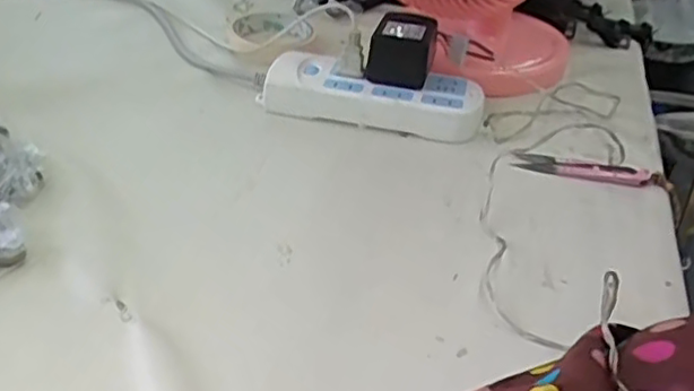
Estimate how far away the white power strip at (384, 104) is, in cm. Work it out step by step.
Endpoints: (265, 78), (483, 114)
Physical size ~ 19.1 cm
Size in the image = sqrt((483 - 265)**2 + (114 - 78)**2) = 221 px
Focal length ~ 680 px
Distance from the camera = focal length * physical size / size in the image = 680 * 19.1 / 221 = 58.8 cm
